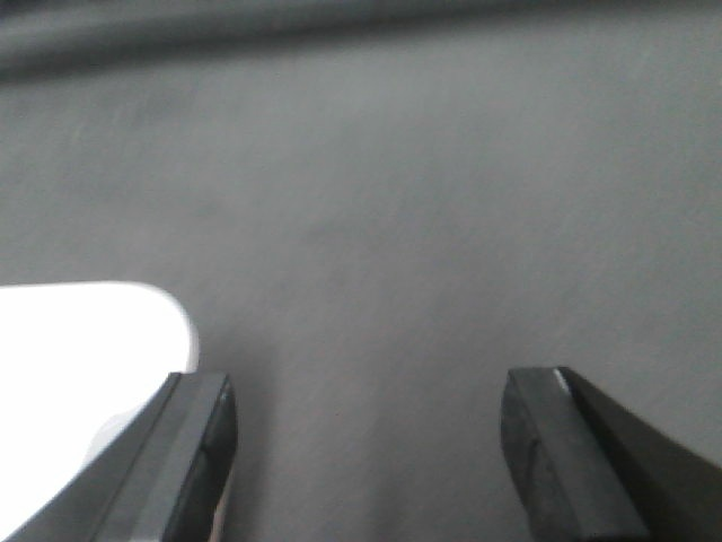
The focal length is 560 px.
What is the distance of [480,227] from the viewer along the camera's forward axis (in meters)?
0.53

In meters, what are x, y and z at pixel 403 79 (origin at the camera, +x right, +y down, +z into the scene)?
(0.059, -0.237, 0.767)

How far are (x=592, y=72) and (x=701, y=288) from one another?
35.8cm

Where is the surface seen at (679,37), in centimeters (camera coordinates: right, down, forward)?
(40.7, -27.5, 72.0)

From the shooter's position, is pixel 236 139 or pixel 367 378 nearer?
pixel 367 378

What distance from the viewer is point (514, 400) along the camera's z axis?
114 millimetres

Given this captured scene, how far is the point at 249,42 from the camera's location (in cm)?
86.5

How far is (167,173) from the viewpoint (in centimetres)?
70.1

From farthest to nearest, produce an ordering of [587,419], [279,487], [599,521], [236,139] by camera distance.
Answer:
[236,139]
[279,487]
[587,419]
[599,521]

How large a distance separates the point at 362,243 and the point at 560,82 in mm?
349

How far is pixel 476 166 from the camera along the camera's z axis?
23.57 inches

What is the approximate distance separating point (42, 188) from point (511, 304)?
0.61m

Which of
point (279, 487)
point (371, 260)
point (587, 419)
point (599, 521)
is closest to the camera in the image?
point (599, 521)

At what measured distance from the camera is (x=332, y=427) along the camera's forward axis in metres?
0.41

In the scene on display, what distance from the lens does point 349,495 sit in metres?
0.37

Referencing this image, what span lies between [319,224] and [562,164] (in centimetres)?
25.7

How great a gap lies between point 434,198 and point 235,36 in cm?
46.9

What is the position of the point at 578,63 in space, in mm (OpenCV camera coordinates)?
(276, -241, 715)

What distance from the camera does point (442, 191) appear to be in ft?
1.90

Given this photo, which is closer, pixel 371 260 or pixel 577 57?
pixel 371 260

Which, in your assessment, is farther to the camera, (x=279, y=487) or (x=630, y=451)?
(x=279, y=487)

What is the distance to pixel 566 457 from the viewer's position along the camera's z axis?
0.305 ft

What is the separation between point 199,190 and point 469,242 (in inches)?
13.03
